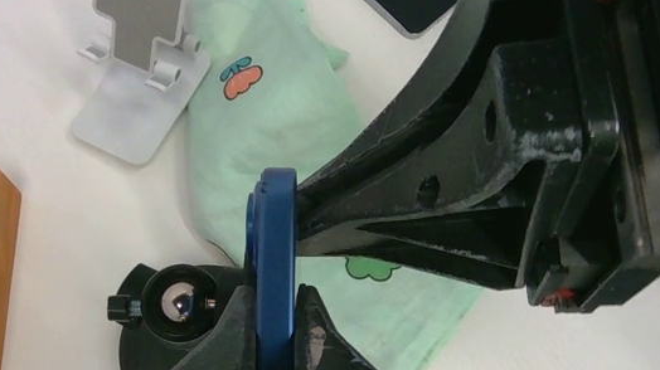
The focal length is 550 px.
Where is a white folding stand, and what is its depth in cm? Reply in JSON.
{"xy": [154, 56], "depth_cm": 36.3}
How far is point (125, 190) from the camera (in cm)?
39.6
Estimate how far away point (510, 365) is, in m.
0.39
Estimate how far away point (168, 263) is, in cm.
39.0
